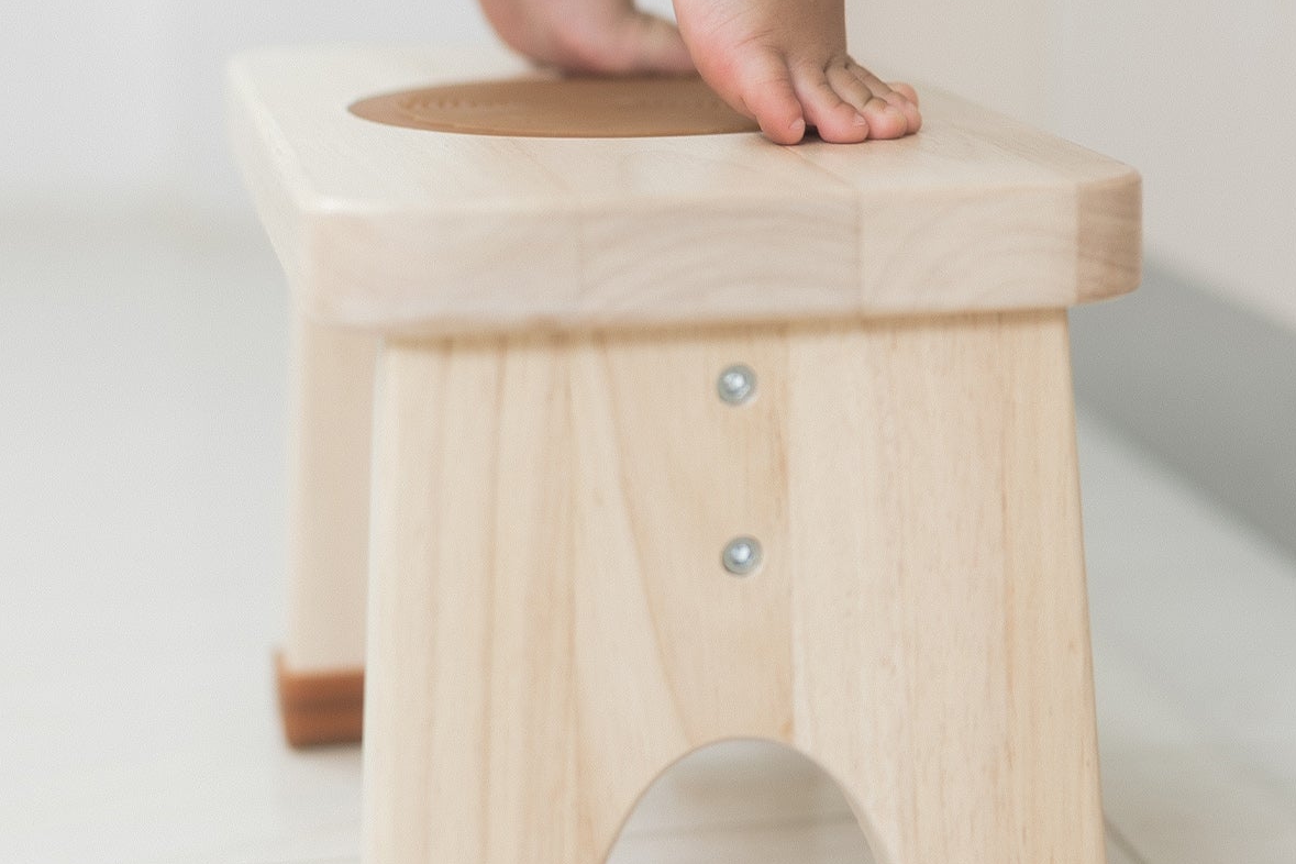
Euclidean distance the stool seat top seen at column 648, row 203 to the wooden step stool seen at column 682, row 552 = 3.3 inches.
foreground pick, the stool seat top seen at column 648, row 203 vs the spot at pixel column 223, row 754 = The stool seat top seen at column 648, row 203.
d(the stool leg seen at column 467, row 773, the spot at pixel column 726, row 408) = 4.0 inches.
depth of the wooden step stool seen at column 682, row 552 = 33.3 inches.
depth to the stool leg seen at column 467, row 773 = 32.9 inches.
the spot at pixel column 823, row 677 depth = 33.7 inches.
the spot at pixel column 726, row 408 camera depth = 33.4 inches.
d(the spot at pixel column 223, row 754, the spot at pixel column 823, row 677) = 12.3 inches.
